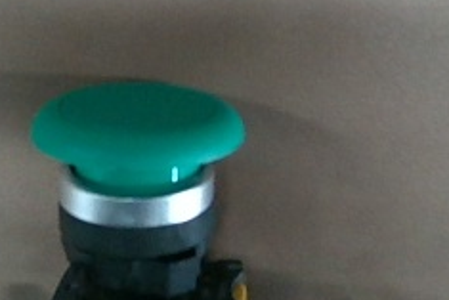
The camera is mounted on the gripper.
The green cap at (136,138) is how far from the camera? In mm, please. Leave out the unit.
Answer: 128
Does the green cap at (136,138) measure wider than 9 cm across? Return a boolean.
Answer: False
